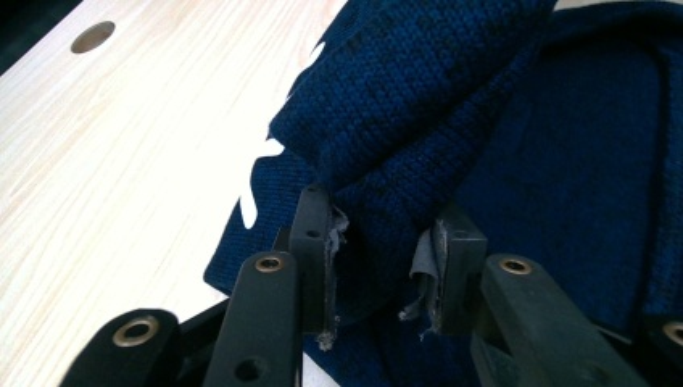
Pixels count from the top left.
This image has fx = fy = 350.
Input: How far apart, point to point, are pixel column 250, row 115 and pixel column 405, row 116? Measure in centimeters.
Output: 17.2 centimeters
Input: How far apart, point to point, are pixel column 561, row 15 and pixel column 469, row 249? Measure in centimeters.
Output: 19.2 centimeters
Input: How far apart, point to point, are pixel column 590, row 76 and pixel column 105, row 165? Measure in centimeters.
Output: 30.7 centimeters
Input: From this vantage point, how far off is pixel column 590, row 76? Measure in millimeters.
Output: 183 millimeters
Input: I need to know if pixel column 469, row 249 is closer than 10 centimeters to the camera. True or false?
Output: true
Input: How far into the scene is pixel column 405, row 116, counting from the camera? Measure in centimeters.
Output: 8.4 centimeters
